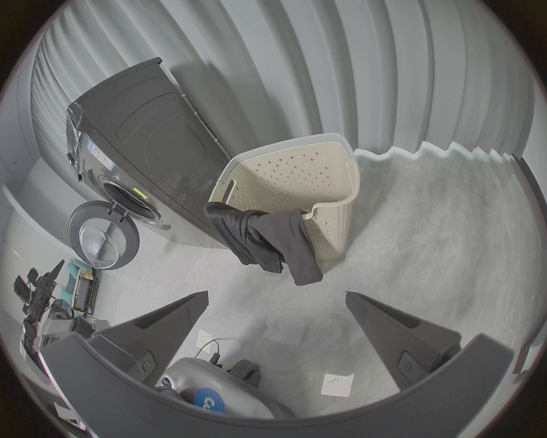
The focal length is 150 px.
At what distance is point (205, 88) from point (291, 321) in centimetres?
108.3

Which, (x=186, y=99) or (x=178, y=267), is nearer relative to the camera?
(x=186, y=99)

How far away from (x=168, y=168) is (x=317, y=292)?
0.68 m

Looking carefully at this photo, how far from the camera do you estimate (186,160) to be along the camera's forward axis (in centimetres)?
49.3

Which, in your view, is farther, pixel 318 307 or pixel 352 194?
pixel 318 307

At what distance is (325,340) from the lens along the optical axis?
388 mm

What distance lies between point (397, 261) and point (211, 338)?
82.5cm

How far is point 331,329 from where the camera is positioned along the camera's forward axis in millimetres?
402

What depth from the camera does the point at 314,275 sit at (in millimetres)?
389

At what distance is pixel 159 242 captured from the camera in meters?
1.10

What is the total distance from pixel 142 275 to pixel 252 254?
50.67 inches

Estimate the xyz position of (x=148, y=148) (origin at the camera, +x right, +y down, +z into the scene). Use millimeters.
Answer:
(-395, -219, 354)

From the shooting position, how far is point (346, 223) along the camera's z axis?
1.015 feet

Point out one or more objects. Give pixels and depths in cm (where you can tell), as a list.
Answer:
- small paper slip (336, 385)
- garment (267, 239): 35.0 cm

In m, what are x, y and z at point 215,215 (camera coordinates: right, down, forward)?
(-0.146, -0.007, 0.357)

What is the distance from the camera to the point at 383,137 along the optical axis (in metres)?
0.59

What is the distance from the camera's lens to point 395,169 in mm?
608
